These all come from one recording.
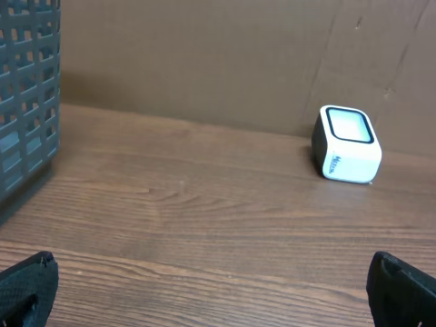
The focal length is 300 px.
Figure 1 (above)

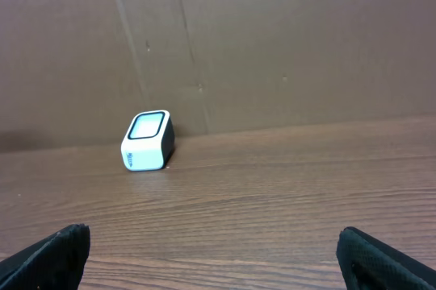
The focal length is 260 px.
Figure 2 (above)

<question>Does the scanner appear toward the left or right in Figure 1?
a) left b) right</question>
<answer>b)</answer>
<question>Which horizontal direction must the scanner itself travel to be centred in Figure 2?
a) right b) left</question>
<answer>a)</answer>
